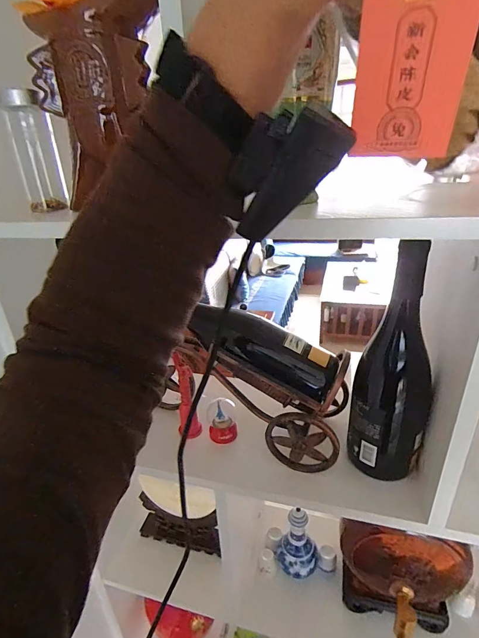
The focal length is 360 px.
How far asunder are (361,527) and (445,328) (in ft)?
1.11

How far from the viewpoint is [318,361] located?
1.451 ft

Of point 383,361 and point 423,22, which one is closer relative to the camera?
point 423,22

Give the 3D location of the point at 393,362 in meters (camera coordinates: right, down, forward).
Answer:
(0.170, 0.048, 0.407)

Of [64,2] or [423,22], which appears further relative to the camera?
[64,2]

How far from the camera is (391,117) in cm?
19.3

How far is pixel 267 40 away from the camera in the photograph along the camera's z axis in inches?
6.28

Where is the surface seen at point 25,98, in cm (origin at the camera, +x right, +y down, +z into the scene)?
(-22.8, -23.4, 38.3)

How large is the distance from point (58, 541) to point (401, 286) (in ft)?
1.18

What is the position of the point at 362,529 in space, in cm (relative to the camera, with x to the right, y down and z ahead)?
(18.4, 31.7, 54.4)

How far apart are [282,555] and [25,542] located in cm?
58.8

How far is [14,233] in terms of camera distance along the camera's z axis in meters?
0.41

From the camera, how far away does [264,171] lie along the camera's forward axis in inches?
7.07

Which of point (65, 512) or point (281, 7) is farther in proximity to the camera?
point (65, 512)

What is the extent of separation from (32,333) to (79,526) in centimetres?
10.8

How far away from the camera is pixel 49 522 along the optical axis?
17.6 centimetres

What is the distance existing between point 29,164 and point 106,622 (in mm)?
703

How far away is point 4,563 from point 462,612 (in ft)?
2.40

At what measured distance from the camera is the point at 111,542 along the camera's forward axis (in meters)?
0.68

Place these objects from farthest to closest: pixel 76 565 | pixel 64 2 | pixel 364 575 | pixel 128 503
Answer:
pixel 128 503 > pixel 364 575 > pixel 64 2 > pixel 76 565

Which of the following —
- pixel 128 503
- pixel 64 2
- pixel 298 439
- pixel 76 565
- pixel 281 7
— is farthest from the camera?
pixel 128 503

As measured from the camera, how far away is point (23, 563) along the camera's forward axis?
16.3 cm

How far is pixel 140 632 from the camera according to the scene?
774 millimetres
